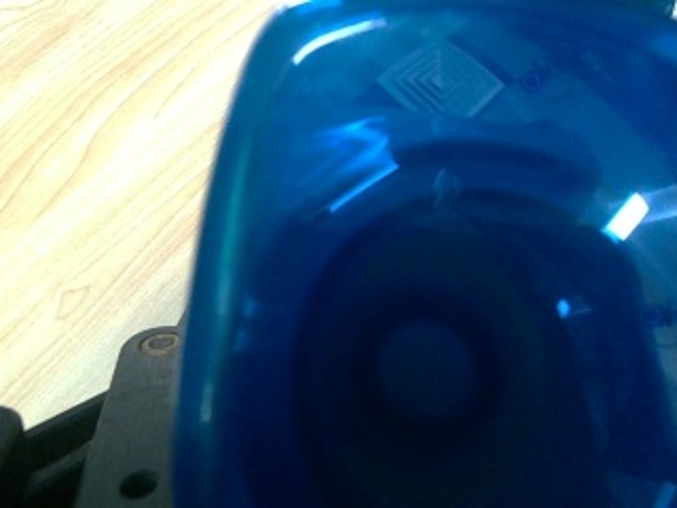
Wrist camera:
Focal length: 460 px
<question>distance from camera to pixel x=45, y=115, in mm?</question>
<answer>245</answer>
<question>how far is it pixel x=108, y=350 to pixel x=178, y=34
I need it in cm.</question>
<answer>18.1</answer>
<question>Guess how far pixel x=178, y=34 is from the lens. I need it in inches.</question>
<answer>10.2</answer>
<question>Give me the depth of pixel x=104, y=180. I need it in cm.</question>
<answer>23.4</answer>
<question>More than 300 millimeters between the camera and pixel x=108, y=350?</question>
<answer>no</answer>
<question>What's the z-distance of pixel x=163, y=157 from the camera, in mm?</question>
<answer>238</answer>
